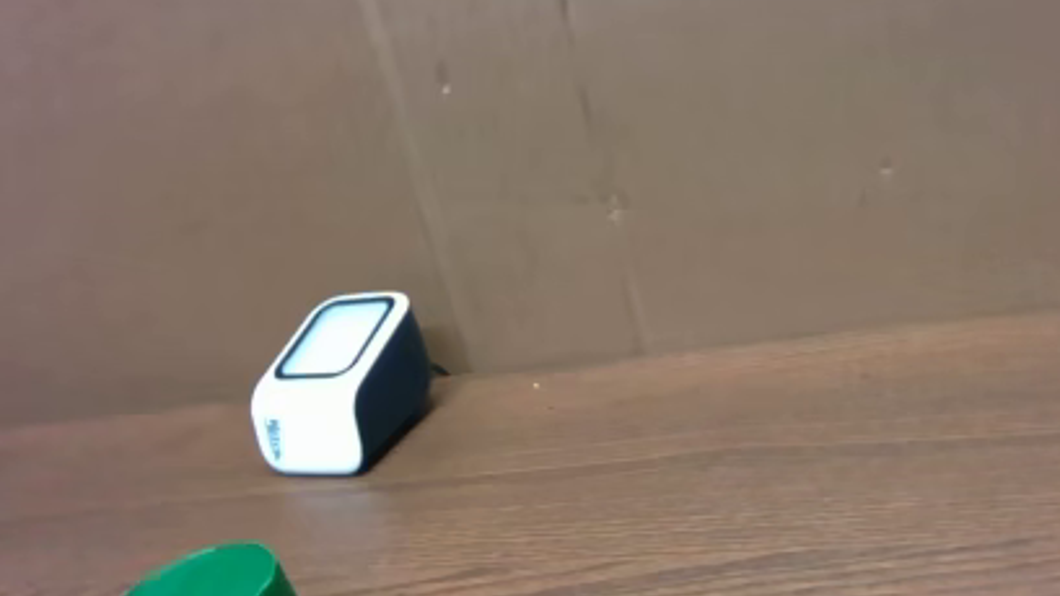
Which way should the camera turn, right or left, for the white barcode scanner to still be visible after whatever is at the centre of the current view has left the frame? left
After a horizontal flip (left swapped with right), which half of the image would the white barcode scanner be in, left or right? right
